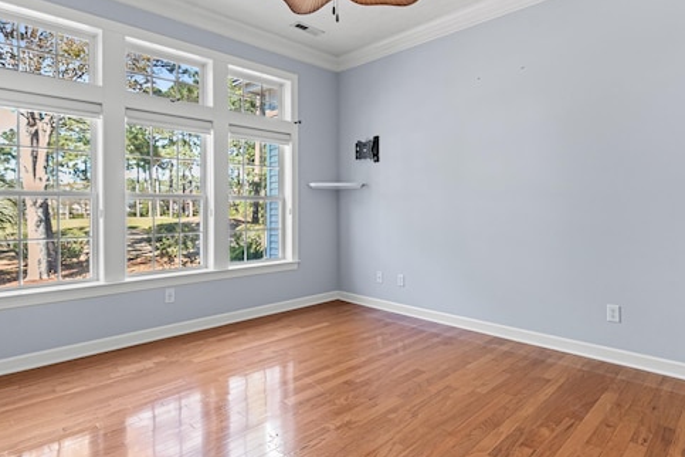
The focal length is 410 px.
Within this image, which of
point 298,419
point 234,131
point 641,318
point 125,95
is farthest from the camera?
point 234,131

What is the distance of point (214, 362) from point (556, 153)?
10.7 ft

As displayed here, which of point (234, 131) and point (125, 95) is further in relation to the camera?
point (234, 131)

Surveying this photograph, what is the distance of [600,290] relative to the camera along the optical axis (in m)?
3.07

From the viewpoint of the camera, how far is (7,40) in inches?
126

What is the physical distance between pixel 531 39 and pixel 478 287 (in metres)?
2.29

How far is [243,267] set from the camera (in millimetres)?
4455

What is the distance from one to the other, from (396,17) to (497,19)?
0.97m

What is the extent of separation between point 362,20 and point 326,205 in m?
2.20

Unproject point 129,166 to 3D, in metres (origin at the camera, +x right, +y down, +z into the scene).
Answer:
(-1.88, -0.56, 3.74)

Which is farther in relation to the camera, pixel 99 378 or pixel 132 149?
pixel 132 149

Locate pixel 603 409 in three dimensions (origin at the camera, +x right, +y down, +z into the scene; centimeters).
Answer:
(156, 108, 233)

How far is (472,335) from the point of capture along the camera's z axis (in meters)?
3.75

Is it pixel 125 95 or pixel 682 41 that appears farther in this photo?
pixel 125 95

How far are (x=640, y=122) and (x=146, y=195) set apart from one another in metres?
4.13

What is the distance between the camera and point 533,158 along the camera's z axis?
342 cm

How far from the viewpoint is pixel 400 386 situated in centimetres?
274

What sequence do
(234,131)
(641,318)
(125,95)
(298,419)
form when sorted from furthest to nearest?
(234,131), (125,95), (641,318), (298,419)

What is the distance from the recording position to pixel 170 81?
3.98 m

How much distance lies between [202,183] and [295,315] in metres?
1.73

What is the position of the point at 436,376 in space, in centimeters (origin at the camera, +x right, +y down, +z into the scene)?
(68, 105, 287)

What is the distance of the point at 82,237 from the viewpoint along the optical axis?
11.6 feet

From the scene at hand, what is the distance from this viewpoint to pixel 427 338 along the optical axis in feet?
12.2
